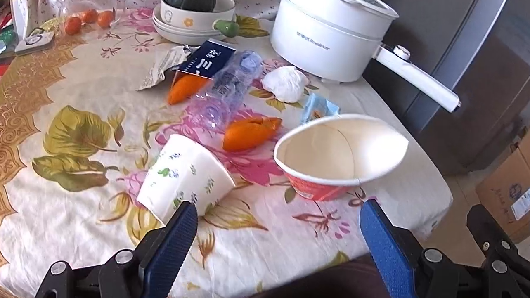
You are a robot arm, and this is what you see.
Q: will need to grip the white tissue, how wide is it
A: The span of the white tissue from edge to edge is 2.4 inches.
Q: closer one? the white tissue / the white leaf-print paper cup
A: Comparing the white tissue with the white leaf-print paper cup, the nearer to the camera is the white leaf-print paper cup.
